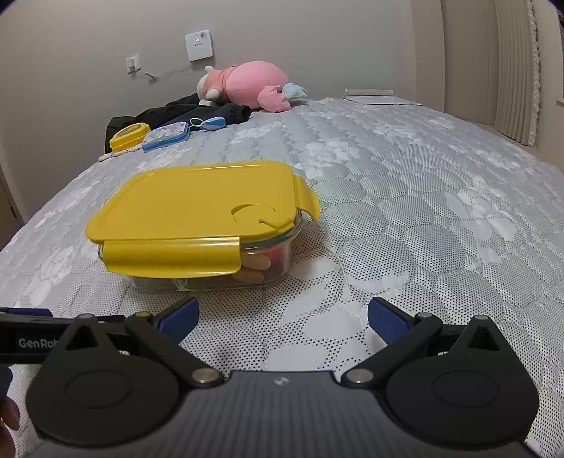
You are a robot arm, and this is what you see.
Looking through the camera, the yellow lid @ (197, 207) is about 22 centimetres away.
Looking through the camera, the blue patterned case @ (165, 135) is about 70 centimetres away.
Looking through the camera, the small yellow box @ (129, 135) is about 76 centimetres away.
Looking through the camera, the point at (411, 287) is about 20 centimetres away.
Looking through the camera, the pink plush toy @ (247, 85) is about 91 centimetres away.
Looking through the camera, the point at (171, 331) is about 10 centimetres away.
